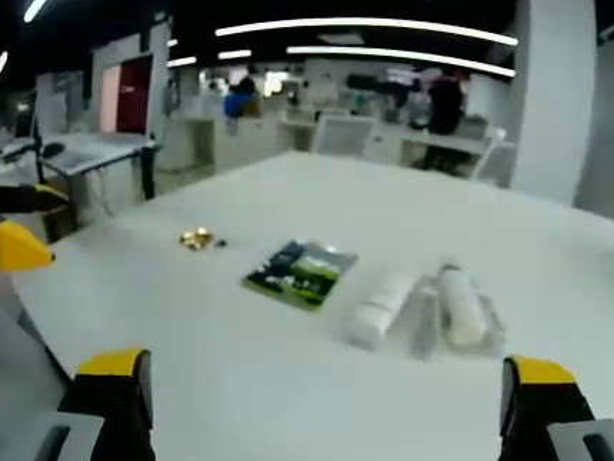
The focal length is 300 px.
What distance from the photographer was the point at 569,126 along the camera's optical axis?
1.948 metres

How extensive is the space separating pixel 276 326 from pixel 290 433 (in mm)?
140

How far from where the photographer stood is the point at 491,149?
5.221ft

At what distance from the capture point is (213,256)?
474 mm

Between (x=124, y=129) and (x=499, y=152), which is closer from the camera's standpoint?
(x=124, y=129)

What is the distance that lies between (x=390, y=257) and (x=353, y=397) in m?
0.287

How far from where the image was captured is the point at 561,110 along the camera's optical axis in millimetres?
1937

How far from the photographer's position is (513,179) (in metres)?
2.435

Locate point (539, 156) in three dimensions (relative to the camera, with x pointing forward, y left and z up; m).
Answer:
(2.217, -2.224, 0.698)

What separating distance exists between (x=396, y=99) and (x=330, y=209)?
12.916 ft

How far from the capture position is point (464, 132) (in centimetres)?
336.5

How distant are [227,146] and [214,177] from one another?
7.374 feet

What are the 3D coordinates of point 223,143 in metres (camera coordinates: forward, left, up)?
(2.964, 0.875, 0.893)

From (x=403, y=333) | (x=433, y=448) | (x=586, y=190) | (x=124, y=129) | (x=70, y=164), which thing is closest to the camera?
(x=433, y=448)

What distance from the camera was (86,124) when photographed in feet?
10.169

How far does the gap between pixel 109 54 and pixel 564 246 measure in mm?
4902

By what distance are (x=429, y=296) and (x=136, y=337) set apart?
35.7 cm

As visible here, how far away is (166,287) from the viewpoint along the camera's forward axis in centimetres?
38.7

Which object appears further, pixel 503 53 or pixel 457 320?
pixel 503 53

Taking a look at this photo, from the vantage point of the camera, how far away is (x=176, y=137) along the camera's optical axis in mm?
3431

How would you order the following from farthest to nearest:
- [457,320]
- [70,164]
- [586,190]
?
[586,190], [70,164], [457,320]

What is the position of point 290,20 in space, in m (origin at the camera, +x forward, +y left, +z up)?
(3.954, 0.316, 3.316)

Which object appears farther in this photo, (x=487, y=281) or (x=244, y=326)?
(x=487, y=281)
